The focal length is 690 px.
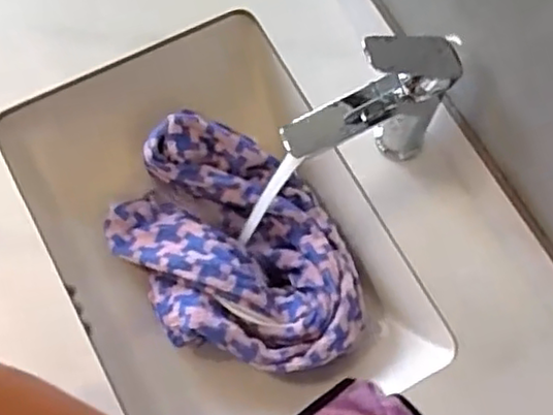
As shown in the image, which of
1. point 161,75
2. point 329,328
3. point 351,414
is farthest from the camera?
point 161,75

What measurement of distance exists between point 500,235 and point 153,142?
1.183 feet

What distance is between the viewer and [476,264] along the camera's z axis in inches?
25.56

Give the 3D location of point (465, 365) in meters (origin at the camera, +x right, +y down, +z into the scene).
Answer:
(0.177, 0.149, 0.637)

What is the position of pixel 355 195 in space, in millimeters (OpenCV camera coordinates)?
(87, -13, 754)

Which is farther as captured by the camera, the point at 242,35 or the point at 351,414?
the point at 242,35

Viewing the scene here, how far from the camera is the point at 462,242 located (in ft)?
2.153

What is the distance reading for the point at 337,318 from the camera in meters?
0.695

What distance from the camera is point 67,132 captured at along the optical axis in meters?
0.744

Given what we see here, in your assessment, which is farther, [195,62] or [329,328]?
[195,62]

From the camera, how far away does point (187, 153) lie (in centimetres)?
72.5

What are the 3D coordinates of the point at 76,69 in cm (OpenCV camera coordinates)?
(-20.9, -14.4, 72.9)

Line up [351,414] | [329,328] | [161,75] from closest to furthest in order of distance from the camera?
[351,414], [329,328], [161,75]

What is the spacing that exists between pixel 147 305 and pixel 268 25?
0.331 m

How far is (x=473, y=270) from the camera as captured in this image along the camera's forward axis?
2.133 ft

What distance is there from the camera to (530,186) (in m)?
0.645

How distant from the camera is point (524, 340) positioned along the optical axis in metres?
0.628

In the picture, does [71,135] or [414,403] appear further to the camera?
[71,135]

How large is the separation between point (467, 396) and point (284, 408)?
0.622 ft

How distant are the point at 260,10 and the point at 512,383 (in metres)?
0.467

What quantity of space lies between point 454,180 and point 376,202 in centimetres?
8.4

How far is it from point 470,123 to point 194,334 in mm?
343

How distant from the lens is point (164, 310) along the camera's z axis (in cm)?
70.8
